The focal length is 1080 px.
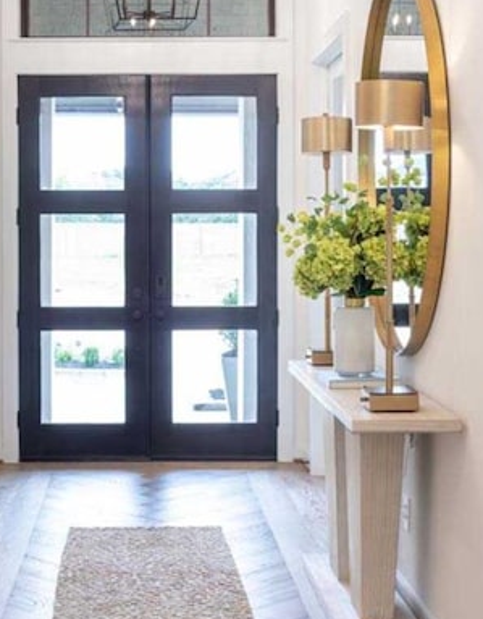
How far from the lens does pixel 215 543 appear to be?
4.77 metres

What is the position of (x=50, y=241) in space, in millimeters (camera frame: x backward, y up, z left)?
(-6279, 399, 1125)

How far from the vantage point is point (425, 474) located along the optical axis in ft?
12.4

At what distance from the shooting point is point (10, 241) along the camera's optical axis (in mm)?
6215

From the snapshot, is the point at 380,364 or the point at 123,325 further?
the point at 123,325

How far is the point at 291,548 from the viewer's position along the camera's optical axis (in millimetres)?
4727

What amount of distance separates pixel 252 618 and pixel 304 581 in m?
0.47

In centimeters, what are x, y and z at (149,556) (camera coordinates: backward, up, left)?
(-454, -102, 39)

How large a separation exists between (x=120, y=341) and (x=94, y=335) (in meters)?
0.16

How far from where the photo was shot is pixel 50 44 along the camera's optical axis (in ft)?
20.1

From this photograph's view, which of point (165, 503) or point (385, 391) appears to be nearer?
point (385, 391)

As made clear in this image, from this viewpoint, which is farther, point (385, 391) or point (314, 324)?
point (314, 324)

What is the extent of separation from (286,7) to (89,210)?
5.44 feet

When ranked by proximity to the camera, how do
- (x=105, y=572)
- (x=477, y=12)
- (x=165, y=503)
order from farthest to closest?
(x=165, y=503)
(x=105, y=572)
(x=477, y=12)

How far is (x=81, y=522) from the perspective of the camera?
16.6 ft

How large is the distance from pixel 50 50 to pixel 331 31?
1.75 meters

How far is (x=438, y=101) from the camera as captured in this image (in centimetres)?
351

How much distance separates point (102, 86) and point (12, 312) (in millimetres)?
1432

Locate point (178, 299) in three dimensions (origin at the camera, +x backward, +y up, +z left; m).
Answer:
(-6.35, 0.06, 0.37)

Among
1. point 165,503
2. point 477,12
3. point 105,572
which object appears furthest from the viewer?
point 165,503

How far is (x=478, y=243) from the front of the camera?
10.4 ft

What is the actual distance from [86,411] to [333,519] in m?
2.52

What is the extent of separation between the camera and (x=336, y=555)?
4.19 metres
